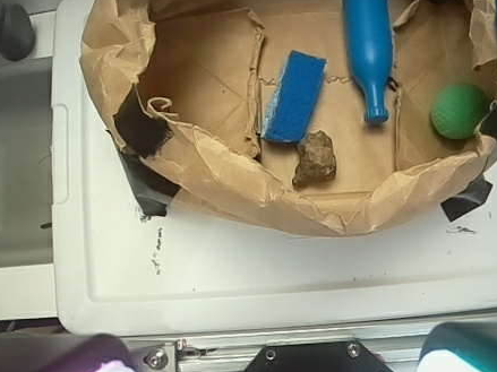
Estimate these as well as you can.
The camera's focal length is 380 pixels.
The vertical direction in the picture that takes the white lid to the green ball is up.
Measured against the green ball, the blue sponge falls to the left in the image.
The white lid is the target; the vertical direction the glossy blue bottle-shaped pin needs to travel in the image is down.
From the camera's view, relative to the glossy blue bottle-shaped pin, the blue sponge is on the left.
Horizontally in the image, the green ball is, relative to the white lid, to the right.
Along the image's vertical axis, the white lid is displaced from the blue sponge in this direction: down.
